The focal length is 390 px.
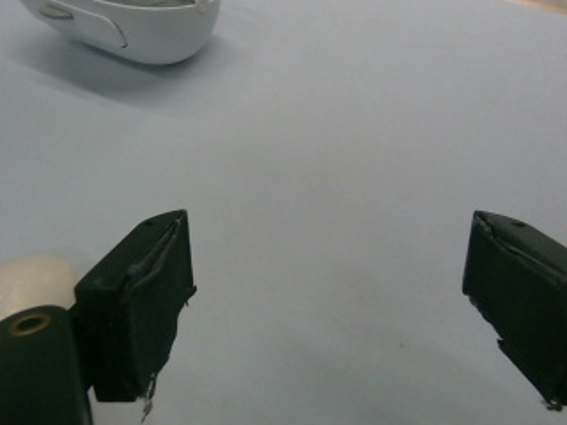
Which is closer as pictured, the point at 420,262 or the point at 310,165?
the point at 420,262

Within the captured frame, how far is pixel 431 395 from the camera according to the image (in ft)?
0.491

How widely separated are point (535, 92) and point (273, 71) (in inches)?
7.24

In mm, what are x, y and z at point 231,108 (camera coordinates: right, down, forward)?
(-33, -65, 243)

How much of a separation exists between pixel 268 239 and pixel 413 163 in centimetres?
9.7

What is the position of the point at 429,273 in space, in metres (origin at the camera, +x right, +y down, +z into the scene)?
(0.069, 0.029, 0.180)

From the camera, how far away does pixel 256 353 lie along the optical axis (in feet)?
0.517

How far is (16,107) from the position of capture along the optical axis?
0.790 feet

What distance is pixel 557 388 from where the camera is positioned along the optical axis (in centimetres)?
6.7

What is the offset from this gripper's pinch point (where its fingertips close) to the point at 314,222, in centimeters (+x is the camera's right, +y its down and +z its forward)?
(0.4, -0.1, 8.3)

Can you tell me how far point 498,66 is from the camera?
27.8 cm

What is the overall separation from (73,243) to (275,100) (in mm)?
144

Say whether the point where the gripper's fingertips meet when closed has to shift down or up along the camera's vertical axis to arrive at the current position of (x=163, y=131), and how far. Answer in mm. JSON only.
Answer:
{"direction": "up", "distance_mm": 54}

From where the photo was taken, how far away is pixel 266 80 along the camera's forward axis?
0.260m

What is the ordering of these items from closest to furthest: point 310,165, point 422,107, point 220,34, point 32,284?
point 32,284
point 310,165
point 422,107
point 220,34

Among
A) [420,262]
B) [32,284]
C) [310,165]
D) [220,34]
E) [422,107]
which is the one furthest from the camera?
[220,34]

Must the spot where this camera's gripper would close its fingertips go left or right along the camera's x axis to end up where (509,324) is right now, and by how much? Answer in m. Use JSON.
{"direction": "right", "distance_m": 0.035}

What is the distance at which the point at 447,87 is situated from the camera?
0.857 feet

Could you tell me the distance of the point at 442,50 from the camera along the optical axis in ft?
0.942

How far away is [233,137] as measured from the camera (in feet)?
0.750

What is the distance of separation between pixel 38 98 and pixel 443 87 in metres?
0.266

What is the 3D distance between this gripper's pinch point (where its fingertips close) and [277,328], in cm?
6.9

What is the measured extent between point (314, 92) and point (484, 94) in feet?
0.385

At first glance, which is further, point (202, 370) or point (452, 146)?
point (452, 146)

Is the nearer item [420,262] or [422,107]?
[420,262]

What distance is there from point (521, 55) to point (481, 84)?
57 mm

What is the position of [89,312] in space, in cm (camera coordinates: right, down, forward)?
(-3.3, 1.7, 6.6)
